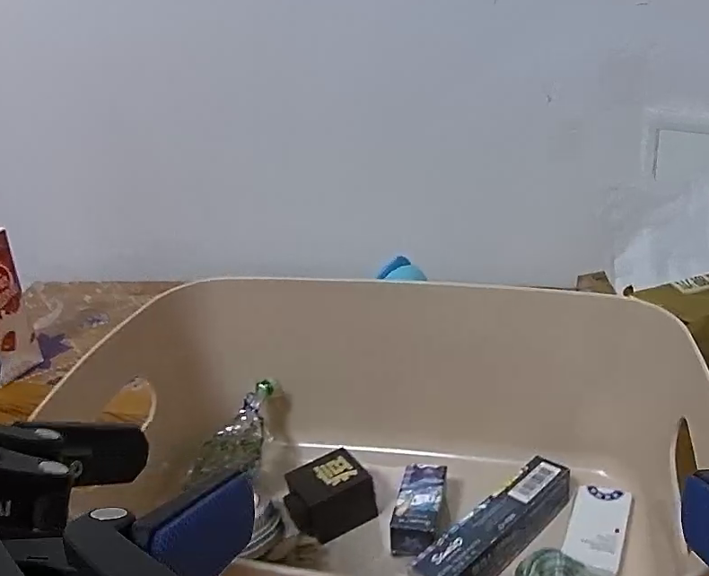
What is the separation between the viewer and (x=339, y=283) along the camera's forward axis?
15.02 inches

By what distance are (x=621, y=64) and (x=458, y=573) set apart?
1.436 ft

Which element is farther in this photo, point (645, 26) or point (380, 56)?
point (380, 56)

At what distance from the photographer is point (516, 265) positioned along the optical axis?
624 millimetres

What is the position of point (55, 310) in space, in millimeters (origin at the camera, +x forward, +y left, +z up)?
(668, 323, -21)

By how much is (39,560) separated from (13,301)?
52.5 centimetres

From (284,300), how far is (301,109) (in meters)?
0.276

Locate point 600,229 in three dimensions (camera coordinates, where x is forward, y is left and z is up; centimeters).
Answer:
(58.7, -22.5, 5.6)

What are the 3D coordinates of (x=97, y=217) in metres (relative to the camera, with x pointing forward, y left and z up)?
(0.717, 0.293, 0.080)

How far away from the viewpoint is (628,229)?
0.478 meters

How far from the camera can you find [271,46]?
1.936 ft

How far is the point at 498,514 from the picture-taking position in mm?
326

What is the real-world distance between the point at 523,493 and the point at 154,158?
506 millimetres

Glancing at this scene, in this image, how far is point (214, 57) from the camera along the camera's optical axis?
60.7cm

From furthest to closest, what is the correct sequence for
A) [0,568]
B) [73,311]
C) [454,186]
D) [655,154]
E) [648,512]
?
[73,311]
[454,186]
[655,154]
[648,512]
[0,568]

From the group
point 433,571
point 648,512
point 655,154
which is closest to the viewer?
point 433,571

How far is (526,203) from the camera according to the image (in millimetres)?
595

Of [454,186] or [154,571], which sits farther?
[454,186]

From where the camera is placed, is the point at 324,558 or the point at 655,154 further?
the point at 655,154

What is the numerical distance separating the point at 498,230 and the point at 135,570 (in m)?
0.568

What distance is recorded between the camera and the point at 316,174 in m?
0.634

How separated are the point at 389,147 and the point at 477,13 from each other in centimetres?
14.6

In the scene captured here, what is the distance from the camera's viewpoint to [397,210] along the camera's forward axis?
0.629 meters
